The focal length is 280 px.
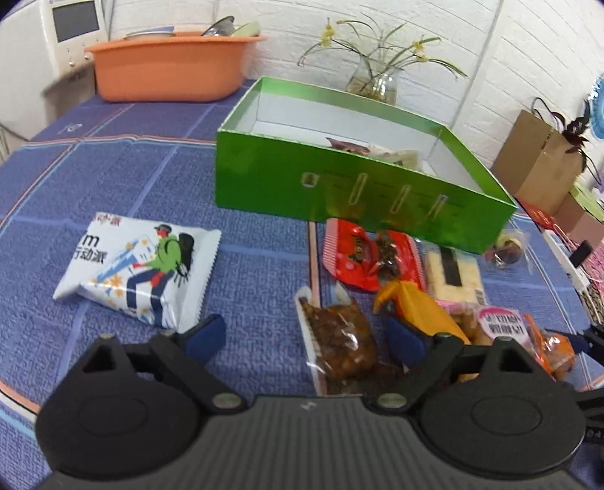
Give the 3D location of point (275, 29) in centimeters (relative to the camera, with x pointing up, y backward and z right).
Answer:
(49.1, -47.8, -8.0)

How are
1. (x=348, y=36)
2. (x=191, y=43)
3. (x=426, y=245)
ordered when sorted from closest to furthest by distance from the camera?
(x=426, y=245), (x=191, y=43), (x=348, y=36)

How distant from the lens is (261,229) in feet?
0.700

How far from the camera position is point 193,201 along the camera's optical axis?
0.219m

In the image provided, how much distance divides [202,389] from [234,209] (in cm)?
17.8

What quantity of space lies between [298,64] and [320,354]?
24.79 inches

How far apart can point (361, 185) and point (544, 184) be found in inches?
30.19

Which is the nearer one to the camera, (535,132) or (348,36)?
(348,36)

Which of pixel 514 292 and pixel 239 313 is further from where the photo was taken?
pixel 514 292

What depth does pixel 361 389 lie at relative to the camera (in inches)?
5.13

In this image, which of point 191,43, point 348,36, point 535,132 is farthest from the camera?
point 535,132

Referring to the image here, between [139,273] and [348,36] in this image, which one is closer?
[139,273]

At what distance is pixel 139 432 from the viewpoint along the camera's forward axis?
4.1 cm

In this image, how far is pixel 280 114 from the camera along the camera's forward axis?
35.0cm

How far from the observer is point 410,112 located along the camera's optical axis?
1.134 feet

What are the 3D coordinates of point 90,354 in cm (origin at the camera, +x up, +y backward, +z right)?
(-3.5, -6.7, -7.3)

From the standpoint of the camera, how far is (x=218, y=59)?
0.330 m

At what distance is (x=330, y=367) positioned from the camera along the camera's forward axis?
134mm

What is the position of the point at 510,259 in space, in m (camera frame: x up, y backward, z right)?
(-0.010, -0.247, 0.213)

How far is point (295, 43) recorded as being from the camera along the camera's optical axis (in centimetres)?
50.6

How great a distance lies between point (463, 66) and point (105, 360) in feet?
2.687

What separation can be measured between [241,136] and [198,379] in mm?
157

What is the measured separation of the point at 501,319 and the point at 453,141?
277mm
